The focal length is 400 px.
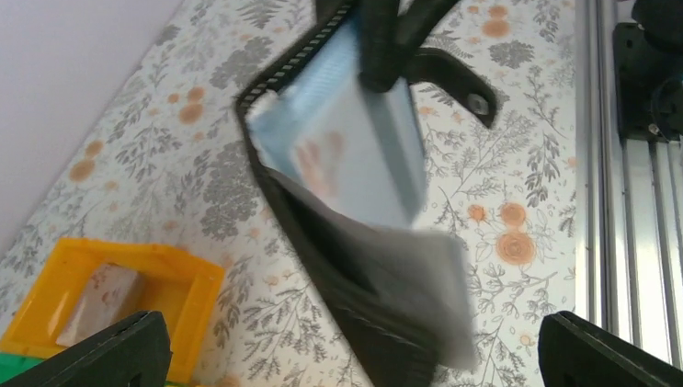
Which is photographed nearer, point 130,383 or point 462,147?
point 130,383

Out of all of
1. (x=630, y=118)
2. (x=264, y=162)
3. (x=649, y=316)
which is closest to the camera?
(x=264, y=162)

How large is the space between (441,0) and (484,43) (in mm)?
510

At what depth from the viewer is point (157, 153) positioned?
23.19 inches

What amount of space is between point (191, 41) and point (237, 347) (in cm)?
54.6

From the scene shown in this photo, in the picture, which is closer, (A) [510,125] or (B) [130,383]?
(B) [130,383]

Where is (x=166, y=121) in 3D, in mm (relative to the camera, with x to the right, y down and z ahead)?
(-271, -111, 619)

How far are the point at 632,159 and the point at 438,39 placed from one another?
12.45 inches

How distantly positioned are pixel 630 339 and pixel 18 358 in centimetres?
57.3

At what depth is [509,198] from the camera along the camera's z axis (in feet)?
1.498

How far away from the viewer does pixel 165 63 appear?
693 millimetres

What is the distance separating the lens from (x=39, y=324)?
0.412 metres

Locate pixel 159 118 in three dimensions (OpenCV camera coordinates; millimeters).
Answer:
(-285, -118, 625)

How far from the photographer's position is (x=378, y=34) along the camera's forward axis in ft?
0.412

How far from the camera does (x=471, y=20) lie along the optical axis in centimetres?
61.7

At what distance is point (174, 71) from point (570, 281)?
660 mm

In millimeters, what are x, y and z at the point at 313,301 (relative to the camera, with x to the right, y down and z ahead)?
(-30, 118, 438)

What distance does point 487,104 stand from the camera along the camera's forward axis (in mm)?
162

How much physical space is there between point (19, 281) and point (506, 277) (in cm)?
59.8

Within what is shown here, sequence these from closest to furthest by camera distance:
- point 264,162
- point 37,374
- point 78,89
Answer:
1. point 37,374
2. point 264,162
3. point 78,89

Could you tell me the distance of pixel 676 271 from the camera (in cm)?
38.4

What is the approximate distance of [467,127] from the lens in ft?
1.696

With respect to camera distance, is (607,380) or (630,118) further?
(630,118)
